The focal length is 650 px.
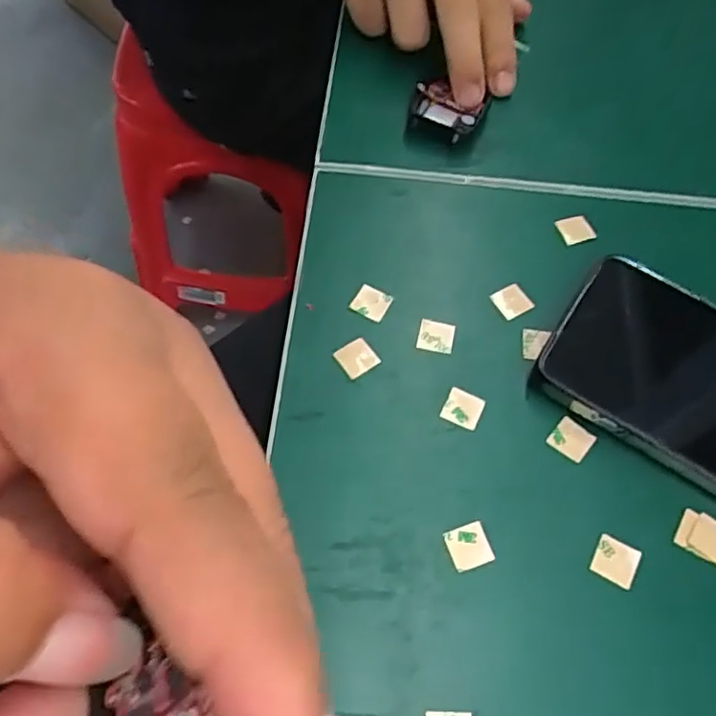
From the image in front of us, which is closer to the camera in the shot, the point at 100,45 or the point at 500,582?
the point at 500,582

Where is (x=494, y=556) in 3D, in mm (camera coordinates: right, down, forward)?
(51, 74, 244)

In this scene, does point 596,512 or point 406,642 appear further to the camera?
point 596,512

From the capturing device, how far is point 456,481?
257 millimetres

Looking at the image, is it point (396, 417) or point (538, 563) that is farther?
point (396, 417)

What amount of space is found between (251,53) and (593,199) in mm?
379

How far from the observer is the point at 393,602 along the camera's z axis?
23.4 centimetres

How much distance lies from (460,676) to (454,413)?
0.10 m

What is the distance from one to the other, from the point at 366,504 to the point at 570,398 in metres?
0.09

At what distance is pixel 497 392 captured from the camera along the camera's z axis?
277 millimetres

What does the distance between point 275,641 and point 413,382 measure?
19.8cm

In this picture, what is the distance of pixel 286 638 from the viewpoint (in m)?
0.09

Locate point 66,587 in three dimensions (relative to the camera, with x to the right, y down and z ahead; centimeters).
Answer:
(-4.7, 3.7, 10.4)

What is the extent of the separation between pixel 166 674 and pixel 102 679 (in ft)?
0.04

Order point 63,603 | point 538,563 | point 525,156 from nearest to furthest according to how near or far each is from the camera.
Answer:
point 63,603 → point 538,563 → point 525,156

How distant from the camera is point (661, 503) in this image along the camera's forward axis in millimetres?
255

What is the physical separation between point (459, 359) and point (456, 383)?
0.01 m

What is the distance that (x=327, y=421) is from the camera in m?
0.27

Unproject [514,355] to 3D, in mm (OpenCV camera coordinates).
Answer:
(69, -1, 286)

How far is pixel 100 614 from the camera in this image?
10.8 cm

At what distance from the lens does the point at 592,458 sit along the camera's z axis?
263 mm

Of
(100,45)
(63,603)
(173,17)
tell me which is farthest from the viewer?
(100,45)

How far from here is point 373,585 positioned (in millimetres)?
237
